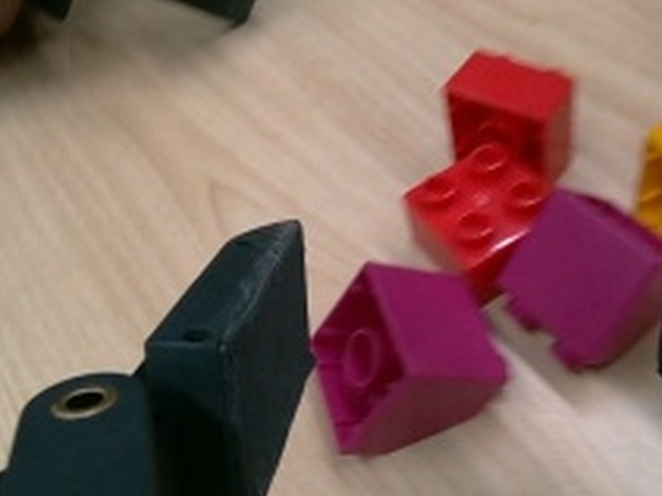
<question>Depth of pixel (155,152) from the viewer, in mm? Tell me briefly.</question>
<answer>Pixel (155,152) lies at roughly 247 millimeters from the camera.</answer>
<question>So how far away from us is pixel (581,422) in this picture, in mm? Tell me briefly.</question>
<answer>Along the camera's viewing axis, pixel (581,422) is 150 millimeters out.</answer>
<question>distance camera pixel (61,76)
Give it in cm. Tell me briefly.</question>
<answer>Pixel (61,76) lies at roughly 29.0 centimeters from the camera.</answer>
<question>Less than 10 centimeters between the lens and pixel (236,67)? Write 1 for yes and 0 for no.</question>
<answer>0</answer>
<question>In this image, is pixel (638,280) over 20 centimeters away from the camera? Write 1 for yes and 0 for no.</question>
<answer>0</answer>
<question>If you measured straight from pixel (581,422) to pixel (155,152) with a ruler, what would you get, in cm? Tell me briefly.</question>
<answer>The straight-line distance between pixel (581,422) and pixel (155,152) is 16.9 centimeters.</answer>
